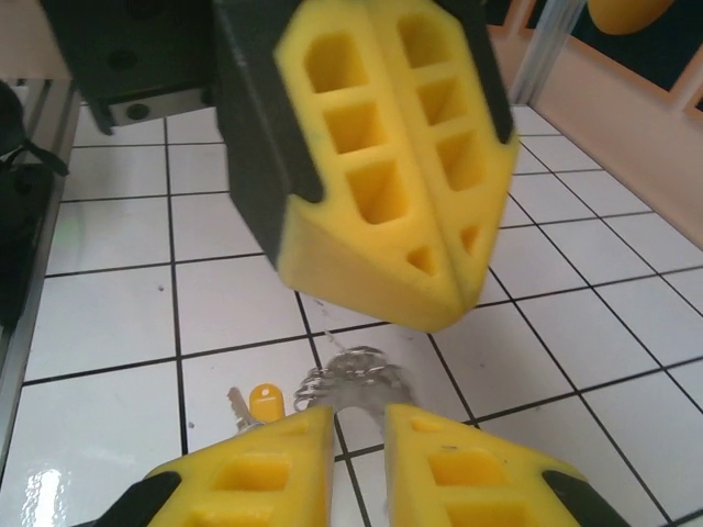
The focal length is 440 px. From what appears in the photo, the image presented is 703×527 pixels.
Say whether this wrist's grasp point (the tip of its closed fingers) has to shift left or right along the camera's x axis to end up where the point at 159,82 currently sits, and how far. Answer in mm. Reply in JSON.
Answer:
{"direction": "left", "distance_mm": 48}

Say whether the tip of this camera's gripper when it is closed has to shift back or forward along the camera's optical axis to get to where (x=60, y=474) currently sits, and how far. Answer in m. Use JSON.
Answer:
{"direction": "forward", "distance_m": 0.161}

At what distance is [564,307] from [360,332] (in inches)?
8.16

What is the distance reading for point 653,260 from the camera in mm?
495

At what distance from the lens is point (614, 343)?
39.6 centimetres

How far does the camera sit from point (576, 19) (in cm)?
70.5

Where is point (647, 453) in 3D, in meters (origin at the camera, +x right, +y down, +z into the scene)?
(0.222, 0.139, 0.322)

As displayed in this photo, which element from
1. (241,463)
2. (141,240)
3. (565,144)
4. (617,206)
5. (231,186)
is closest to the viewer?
(241,463)

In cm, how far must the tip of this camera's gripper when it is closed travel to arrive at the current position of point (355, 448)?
21.7

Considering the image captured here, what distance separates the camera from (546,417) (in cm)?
33.1

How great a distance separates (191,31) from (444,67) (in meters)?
0.06

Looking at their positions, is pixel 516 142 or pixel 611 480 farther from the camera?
pixel 611 480

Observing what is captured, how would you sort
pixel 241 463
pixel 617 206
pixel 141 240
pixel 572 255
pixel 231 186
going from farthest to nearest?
pixel 617 206 → pixel 572 255 → pixel 141 240 → pixel 231 186 → pixel 241 463

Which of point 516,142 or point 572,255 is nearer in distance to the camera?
point 516,142

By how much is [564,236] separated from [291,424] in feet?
1.64

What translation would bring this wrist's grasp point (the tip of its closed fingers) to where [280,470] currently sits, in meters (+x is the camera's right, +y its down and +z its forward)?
(-0.014, -0.001, -0.022)

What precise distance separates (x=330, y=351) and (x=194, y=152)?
1.015ft

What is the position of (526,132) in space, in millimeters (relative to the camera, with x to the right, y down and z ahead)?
(280, -217, 688)

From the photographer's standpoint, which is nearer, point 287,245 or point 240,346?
point 287,245

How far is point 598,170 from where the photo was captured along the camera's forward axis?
63.3 centimetres

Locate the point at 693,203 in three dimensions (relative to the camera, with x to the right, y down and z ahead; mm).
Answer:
(455, -86, 571)

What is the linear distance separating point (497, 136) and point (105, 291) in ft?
1.15

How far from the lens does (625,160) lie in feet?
2.14

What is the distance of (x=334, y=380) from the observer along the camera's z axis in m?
0.32

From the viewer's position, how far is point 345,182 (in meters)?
0.07

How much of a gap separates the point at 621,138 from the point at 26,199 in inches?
30.32

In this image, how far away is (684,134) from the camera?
572mm
